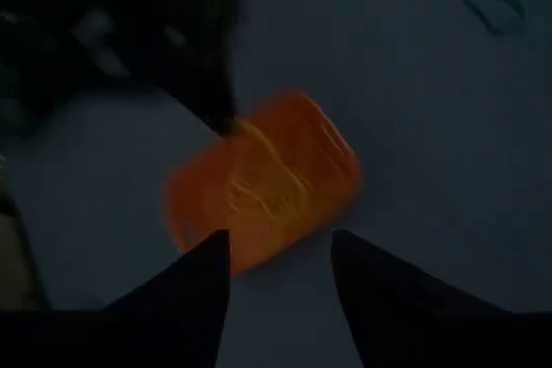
Query: Give the depth of the basket seen at (266,184) relative to the camera. Spell it out.
Result: thirty centimetres
